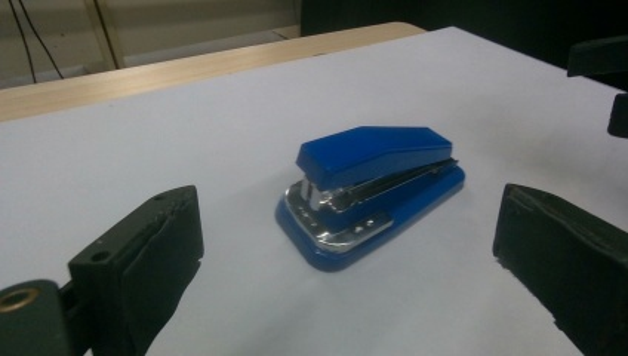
Give me the direct distance from the spot at pixel (385, 316) to the stapler near (371, 192). Answer in a sentence.
Answer:
In the real scene, the spot at pixel (385, 316) and the stapler near (371, 192) are separated by 6.6 cm, point to point.
How far away from the viewer does the stapler near (371, 192) sit? Answer in a sentence.
Answer:
Relative to the camera, the stapler near (371, 192) sits at a depth of 18.3 cm.
How much more distant from the viewpoint is the spot at pixel (368, 335) than the spot at pixel (539, 205)? Answer in a sentence.
Answer:
The spot at pixel (368, 335) is farther from the camera than the spot at pixel (539, 205) by 7.1 cm.
Need the farther of the spot at pixel (31, 74) and the spot at pixel (117, 248) from the camera. Answer in a sentence.
Answer:
Comparing the spot at pixel (117, 248) and the spot at pixel (31, 74), the more distant object is the spot at pixel (31, 74).
What's the distance to the spot at pixel (385, 316) from the camera position? Answer in a sentence.
Answer:
Seen from the camera, the spot at pixel (385, 316) lies at a depth of 15.6 cm.
